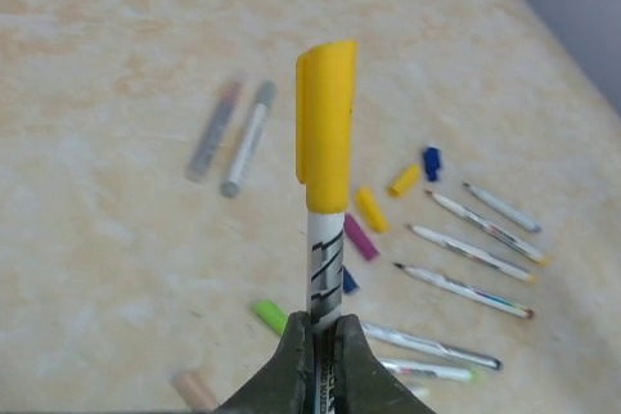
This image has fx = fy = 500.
Operator: Hey, how wide's the yellow cap seen at 325,68?
Robot: 0.013 meters
Operator: Say the depth of the yellow cap seen at 325,68.
Robot: 0.115 meters
Operator: How long would a straight line from the purple cap seen at 363,242 to the marker seen at 440,280 be?
Robot: 0.073 meters
Operator: How far is the pen seen at 405,340 from the yellow cap seen at 325,68?
Robot: 0.287 meters
Operator: What is the maximum extent of the yellow cap seen at 325,68?
Robot: 0.040 meters
